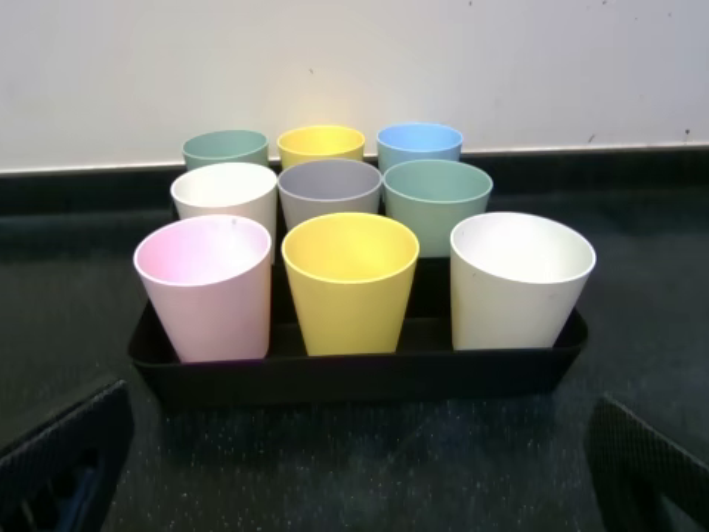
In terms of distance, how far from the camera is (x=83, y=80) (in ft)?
1.501

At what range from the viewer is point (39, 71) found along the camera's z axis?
1.476 ft

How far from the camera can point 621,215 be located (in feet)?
1.635

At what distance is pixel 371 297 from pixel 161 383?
0.127m

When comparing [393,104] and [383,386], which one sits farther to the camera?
[393,104]

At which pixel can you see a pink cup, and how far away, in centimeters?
(207, 288), 23.6 centimeters

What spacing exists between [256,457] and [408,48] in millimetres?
395

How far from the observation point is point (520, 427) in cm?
27.5

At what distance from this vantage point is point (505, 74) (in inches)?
19.18

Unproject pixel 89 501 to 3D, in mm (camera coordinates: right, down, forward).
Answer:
(-47, 42, 82)

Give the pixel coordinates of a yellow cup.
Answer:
(350, 281)

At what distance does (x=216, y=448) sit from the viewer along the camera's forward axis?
26.2 centimetres

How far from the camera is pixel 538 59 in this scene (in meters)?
0.480

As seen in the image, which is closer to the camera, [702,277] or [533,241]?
[533,241]

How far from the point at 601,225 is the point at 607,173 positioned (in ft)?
0.289

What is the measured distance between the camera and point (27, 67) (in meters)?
0.446

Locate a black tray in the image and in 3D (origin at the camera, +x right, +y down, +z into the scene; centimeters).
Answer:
(359, 376), at (0.3, 6.1, 26.7)

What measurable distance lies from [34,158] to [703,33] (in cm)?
68.6

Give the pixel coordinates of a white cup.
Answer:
(520, 278)

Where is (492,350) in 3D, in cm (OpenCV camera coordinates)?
(7.4, 4.6, 26.2)

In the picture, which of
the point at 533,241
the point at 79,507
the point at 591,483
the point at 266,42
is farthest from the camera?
the point at 266,42
